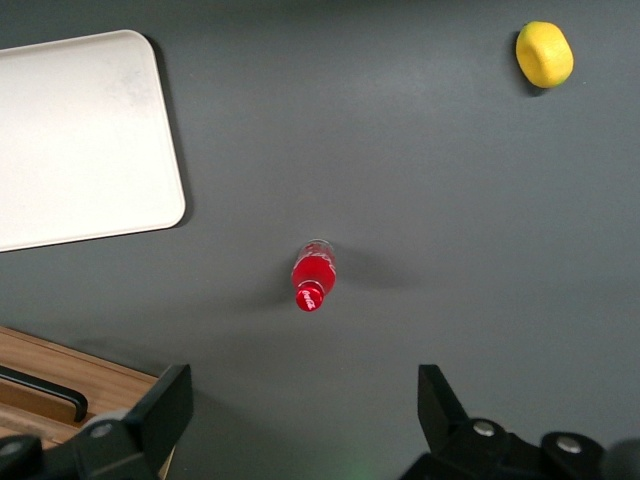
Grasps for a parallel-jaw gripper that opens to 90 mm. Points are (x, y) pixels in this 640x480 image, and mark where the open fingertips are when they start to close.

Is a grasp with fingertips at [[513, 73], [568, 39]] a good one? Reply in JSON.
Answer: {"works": true}

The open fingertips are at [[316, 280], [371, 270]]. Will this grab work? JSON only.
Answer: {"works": false, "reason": "finger_hits_object"}

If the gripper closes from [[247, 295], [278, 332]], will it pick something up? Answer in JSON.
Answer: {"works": false, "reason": "misses"}

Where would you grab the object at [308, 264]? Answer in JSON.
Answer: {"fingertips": [[278, 299], [341, 272]]}

